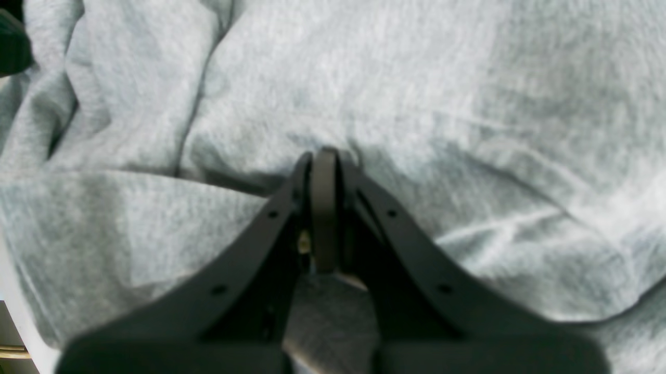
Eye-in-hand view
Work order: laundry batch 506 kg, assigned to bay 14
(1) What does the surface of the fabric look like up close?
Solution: It has a soft, heathered look with fine lighter and darker grey flecks.
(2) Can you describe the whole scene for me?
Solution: Crumpled grey cloth fills most of the view, with folds running across it. A dark gripper comes in from the bottom and its tip meets the fabric near the middle. Small parts of other things show at the left edge, including something dark green at the top and a brass-coloured piece near the bottom.
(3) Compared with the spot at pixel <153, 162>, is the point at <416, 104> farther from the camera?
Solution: No.
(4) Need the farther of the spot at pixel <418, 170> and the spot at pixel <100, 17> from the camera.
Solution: The spot at pixel <100, 17>.
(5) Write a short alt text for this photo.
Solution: A dark gripper reaches into a rumpled piece of grey fabric.
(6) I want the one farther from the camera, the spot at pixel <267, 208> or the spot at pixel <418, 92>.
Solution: The spot at pixel <418, 92>.
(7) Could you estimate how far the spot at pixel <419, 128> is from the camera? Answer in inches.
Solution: Approx. 4.2 inches.
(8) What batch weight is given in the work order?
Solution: 506 kg
